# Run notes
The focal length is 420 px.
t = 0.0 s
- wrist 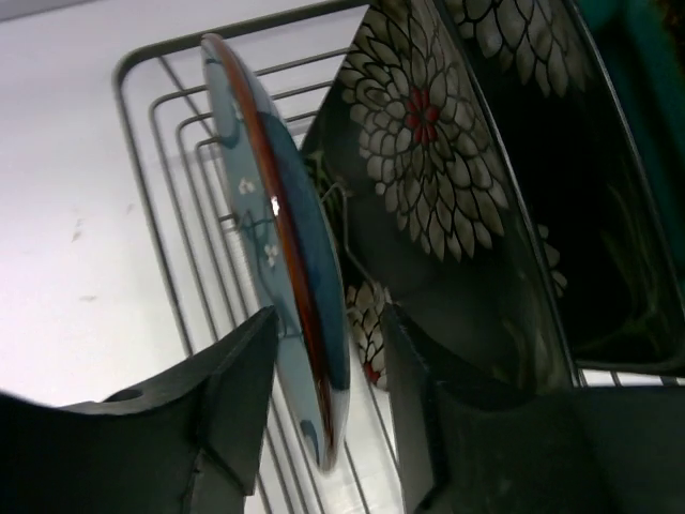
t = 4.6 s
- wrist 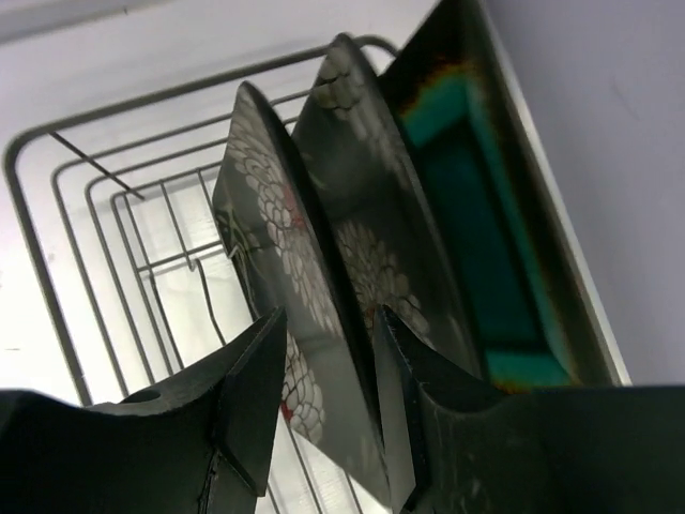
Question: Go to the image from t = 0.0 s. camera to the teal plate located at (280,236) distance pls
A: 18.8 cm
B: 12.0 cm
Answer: B: 12.0 cm

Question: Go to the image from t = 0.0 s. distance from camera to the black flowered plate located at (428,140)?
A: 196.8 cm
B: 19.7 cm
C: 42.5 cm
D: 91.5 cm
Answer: B: 19.7 cm

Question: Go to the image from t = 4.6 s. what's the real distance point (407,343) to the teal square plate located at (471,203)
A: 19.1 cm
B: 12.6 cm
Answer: B: 12.6 cm

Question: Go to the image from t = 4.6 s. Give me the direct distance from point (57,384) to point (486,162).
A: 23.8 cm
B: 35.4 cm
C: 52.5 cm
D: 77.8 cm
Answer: B: 35.4 cm

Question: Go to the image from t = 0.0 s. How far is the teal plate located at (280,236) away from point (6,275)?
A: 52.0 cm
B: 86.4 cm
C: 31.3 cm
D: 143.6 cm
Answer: C: 31.3 cm

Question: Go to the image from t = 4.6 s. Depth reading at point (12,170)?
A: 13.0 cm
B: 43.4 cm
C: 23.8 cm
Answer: C: 23.8 cm

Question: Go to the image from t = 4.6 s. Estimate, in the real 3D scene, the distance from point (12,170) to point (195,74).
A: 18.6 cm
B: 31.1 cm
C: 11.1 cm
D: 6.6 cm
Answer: A: 18.6 cm

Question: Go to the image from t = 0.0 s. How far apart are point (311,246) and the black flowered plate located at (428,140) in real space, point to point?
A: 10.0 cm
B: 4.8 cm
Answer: A: 10.0 cm

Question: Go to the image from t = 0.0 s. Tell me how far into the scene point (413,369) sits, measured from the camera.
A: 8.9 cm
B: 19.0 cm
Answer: A: 8.9 cm

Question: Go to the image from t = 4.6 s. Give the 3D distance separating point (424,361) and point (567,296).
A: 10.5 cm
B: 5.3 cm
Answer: A: 10.5 cm

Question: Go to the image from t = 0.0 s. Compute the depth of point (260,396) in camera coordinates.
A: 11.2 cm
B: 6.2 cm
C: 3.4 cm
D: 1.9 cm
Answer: A: 11.2 cm

